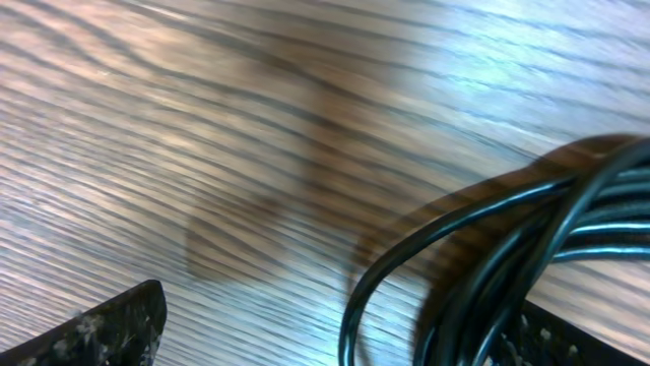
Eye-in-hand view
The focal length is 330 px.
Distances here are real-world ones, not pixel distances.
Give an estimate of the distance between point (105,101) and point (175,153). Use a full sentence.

Going straight from point (105,101) to point (175,153) covers 2.6 centimeters.

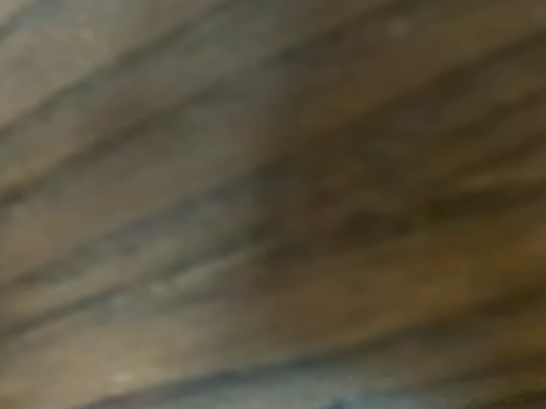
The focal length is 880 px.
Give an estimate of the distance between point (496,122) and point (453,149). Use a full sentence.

Going straight from point (496,122) to point (453,149) covers 0.5 centimeters.

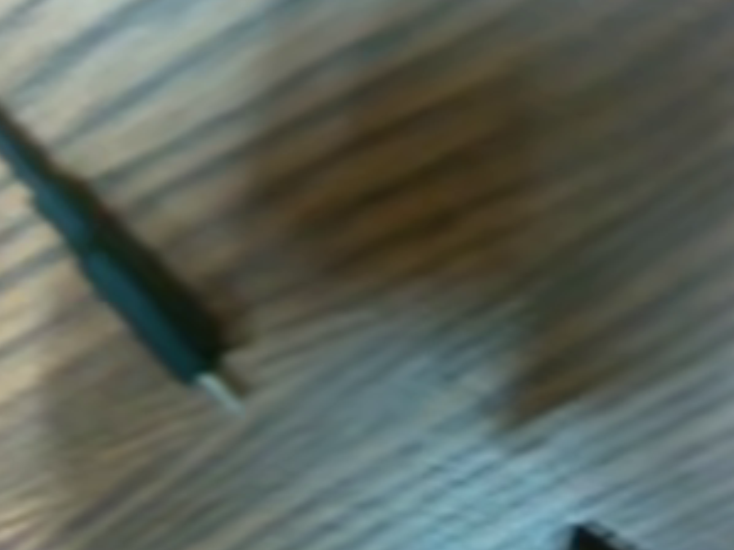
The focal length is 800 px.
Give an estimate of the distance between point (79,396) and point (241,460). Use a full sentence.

Going straight from point (79,396) to point (241,460) covers 2.7 centimeters.

